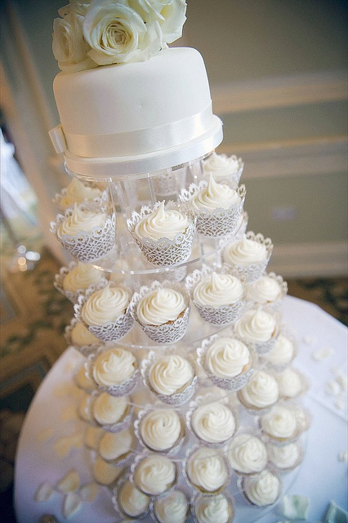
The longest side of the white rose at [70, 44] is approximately 62 mm.
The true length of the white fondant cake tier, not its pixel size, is 183 mm.
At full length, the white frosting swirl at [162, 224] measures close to 66 mm.
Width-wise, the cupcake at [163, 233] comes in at 73 mm.
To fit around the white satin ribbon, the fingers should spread 26 mm.
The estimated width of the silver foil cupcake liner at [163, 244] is 75 mm.
